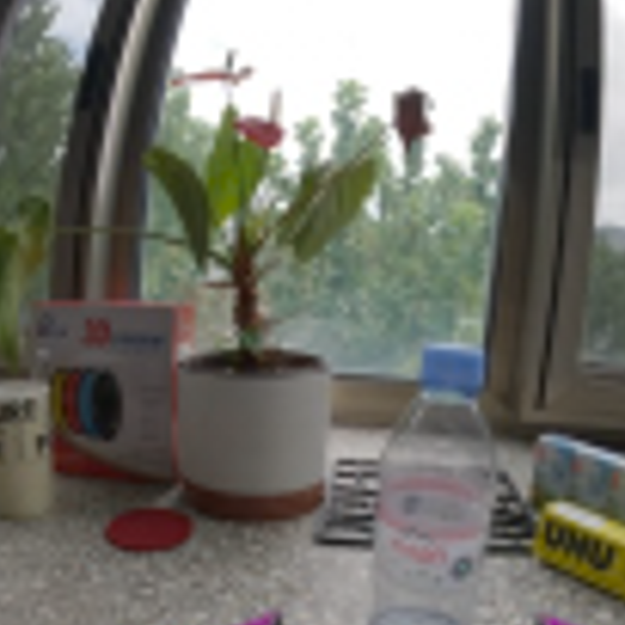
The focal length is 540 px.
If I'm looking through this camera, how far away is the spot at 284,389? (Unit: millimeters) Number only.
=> 509
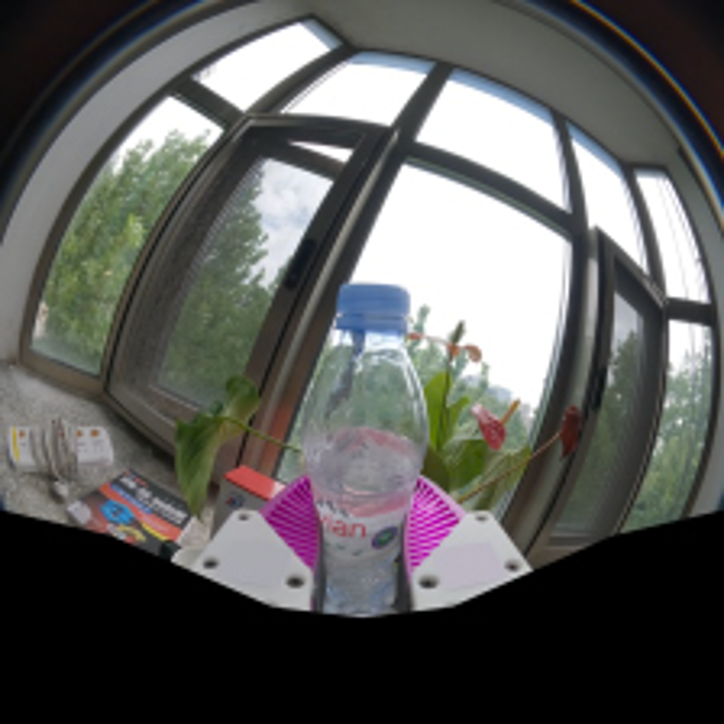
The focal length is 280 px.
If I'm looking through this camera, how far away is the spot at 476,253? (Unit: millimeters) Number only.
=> 708
